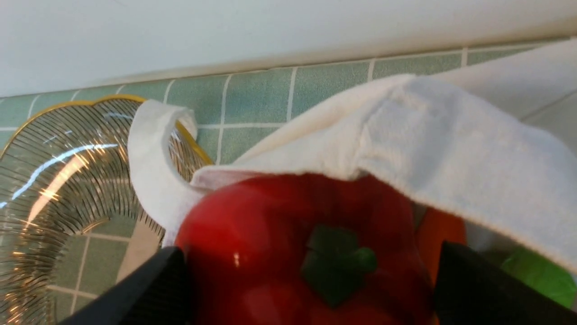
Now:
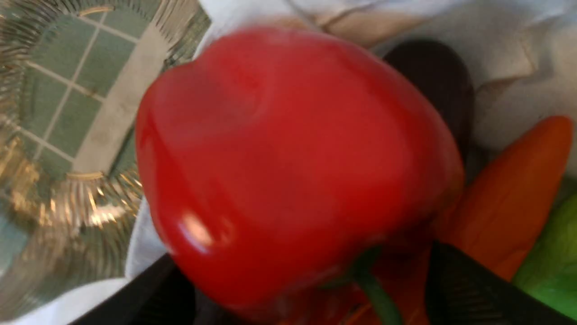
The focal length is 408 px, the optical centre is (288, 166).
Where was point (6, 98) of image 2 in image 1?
[37, 322]
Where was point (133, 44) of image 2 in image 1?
[127, 243]
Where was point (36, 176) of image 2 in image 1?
out of view
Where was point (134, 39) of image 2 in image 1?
[126, 238]
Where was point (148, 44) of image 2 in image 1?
[139, 239]
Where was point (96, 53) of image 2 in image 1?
[101, 261]
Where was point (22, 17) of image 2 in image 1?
[38, 248]
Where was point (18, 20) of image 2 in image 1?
[35, 252]
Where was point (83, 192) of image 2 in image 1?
out of view
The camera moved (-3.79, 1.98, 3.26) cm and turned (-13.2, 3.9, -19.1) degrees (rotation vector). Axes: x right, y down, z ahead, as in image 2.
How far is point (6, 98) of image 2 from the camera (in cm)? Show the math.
In image 1: (37, 322)
Lens distortion: small
With the camera's turn undone = (37, 322) rotated by (13.2, -3.9, 19.1) degrees = (-15, 134)
Disparity in y = 134 − 98 = 36 px
Pixels from centre = 134 − 166 = -32 px
Depth = (focal length × move down − pixels from centre × move ahead) / disparity = (408 × 1.98 − (-32) × 3.26) / 36 = (807.84 − (-104.32)) / 36 = 912.16 / 36 = 25.3 cm
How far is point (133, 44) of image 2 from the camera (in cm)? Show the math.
In image 1: (127, 243)
Lens distortion: small
With the camera's turn undone = (127, 243) rotated by (13.2, -3.9, 19.1) degrees = (93, 88)
Disparity in y = 88 − 44 = 44 px
Pixels from centre = 88 − 166 = -78 px
Depth = (focal length × move down − pixels from centre × move ahead) / disparity = (408 × 1.98 − (-78) × 3.26) / 44 = (807.84 − (-254.28)) / 44 = 1062.12 / 44 = 24.1 cm
